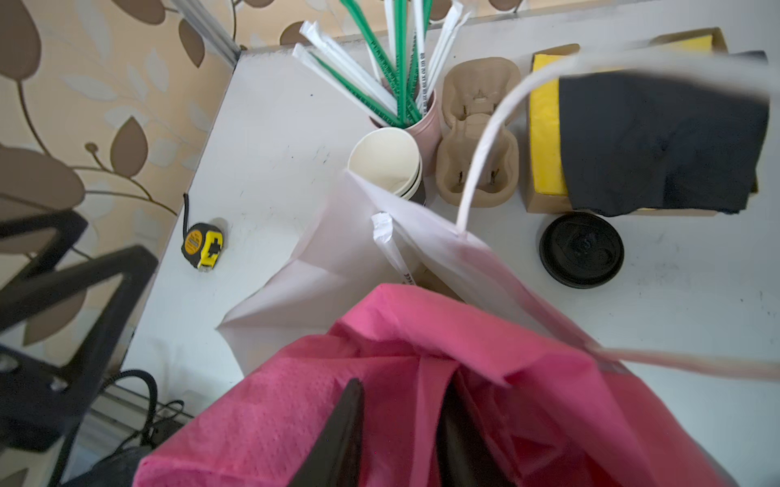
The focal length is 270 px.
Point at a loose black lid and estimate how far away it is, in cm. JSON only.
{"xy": [581, 250], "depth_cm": 32.7}
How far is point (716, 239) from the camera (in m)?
0.32
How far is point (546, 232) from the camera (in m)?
0.35
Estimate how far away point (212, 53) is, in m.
0.68
